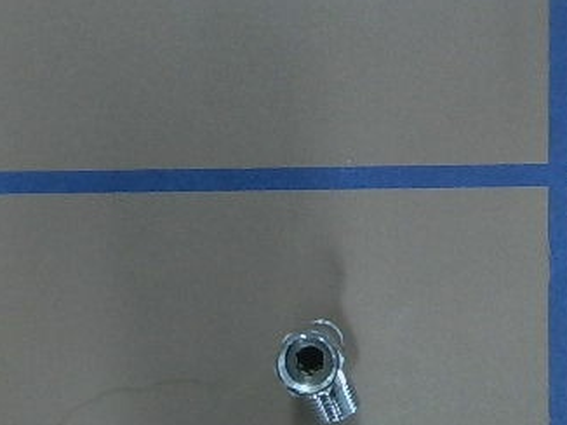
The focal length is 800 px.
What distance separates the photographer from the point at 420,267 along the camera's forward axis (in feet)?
1.16

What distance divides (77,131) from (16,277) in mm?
71

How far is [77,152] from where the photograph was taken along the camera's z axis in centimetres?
37.2

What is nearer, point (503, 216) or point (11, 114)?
point (503, 216)

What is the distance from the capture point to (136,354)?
0.37 meters

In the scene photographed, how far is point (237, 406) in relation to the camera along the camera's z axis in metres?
0.37

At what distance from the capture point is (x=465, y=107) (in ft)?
1.14

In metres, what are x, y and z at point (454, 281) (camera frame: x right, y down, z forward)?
(0.076, 0.031, 0.352)

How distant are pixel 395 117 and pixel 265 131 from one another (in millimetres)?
58

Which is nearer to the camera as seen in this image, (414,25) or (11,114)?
(414,25)

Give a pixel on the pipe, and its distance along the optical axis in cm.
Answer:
(312, 377), 31.0 cm

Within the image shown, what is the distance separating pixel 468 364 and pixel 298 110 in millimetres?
137

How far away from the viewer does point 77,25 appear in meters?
0.37

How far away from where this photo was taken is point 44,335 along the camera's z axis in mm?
378

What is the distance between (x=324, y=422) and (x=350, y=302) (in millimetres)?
56

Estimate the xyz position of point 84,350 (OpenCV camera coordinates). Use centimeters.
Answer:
(-8.9, 6.2, 37.6)

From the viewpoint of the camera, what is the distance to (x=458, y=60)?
0.35 metres
